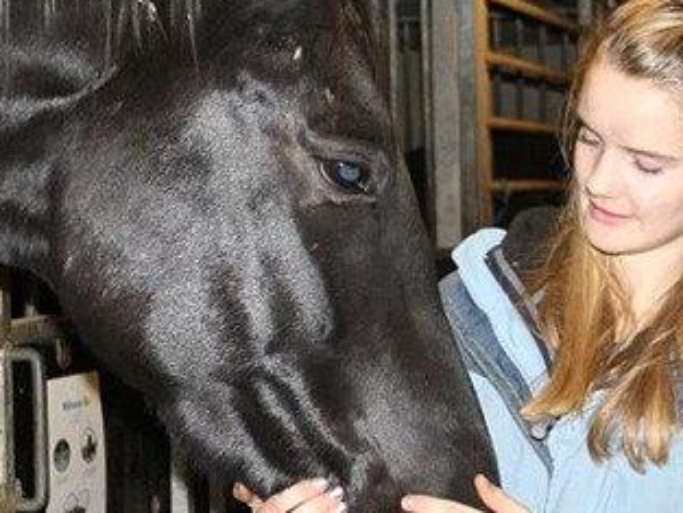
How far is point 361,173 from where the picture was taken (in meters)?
1.84

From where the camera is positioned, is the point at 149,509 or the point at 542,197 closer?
the point at 149,509

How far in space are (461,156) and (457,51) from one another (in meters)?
0.33

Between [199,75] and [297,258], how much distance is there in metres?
0.25

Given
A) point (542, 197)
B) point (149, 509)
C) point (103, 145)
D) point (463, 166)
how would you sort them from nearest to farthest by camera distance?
1. point (103, 145)
2. point (149, 509)
3. point (463, 166)
4. point (542, 197)

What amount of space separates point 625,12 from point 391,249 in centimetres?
44

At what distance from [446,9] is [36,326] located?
2353mm

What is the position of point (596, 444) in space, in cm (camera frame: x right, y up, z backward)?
(31, -23, -181)

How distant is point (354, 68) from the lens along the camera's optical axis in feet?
6.11

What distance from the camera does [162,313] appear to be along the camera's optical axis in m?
1.82

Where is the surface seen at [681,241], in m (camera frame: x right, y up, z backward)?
(0.44, 0.02, -1.96)

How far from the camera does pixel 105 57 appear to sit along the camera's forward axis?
177 centimetres

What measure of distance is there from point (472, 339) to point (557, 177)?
16.4 ft

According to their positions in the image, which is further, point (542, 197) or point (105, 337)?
point (542, 197)

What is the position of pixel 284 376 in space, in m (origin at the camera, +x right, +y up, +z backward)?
(-0.07, -0.15, -1.83)

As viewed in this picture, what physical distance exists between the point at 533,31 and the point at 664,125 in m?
6.39

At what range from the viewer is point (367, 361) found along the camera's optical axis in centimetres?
184

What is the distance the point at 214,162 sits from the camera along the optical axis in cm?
180

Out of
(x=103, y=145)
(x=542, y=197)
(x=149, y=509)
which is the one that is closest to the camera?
(x=103, y=145)

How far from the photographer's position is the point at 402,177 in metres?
1.90

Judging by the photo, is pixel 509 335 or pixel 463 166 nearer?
pixel 509 335

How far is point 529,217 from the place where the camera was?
2.16 m

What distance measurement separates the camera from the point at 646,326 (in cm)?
191
